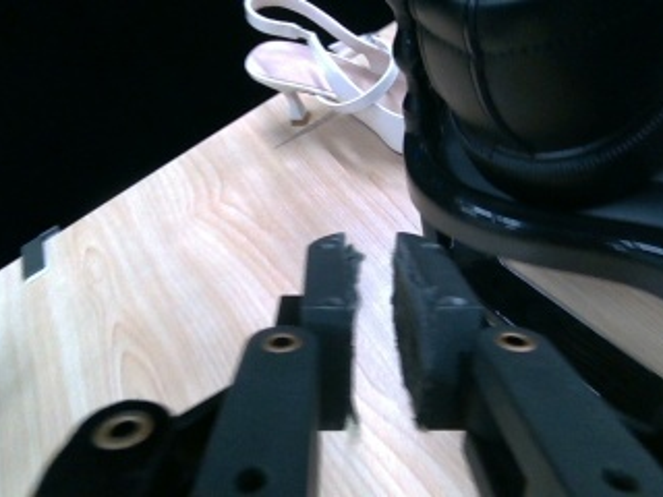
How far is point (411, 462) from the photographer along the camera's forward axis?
227 mm

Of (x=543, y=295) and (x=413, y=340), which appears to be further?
(x=543, y=295)

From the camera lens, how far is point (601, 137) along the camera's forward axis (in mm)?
138

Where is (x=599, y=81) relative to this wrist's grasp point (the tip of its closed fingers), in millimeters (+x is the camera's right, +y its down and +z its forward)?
(63, -52, 9)

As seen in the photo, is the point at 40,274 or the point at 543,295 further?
the point at 40,274

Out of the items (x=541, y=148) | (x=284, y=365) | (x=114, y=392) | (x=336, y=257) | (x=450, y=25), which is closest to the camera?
(x=284, y=365)

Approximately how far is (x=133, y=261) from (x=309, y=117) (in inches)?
7.90

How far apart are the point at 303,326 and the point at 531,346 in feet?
0.125

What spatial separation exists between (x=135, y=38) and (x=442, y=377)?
0.934 m

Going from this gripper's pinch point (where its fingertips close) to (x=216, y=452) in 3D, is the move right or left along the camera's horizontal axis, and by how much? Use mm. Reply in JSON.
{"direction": "left", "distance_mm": 23}

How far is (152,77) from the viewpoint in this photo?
2.886 feet

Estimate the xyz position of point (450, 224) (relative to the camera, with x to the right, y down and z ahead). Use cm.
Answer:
(4.9, -1.0, 18.4)

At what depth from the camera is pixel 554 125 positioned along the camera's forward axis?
136 mm

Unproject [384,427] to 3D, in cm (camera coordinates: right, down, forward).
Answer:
(2.8, 9.6, 24.1)

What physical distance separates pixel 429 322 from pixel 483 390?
0.014m

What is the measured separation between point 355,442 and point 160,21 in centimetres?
85.5

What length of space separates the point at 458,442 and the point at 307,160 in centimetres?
24.8

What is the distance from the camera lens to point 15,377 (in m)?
0.331

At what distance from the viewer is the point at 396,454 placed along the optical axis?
231mm

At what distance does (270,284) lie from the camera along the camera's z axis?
317mm

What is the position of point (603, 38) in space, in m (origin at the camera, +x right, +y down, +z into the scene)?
(0.068, -0.052, 0.111)

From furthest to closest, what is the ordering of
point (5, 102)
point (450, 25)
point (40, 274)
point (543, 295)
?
point (5, 102) > point (40, 274) > point (543, 295) > point (450, 25)

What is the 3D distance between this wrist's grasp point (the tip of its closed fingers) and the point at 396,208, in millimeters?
221

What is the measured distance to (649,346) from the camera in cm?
22.7

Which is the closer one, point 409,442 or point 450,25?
point 450,25

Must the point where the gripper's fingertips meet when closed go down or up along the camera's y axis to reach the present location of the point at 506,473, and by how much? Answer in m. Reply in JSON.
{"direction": "down", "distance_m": 0.027}

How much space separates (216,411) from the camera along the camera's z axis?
0.068 m
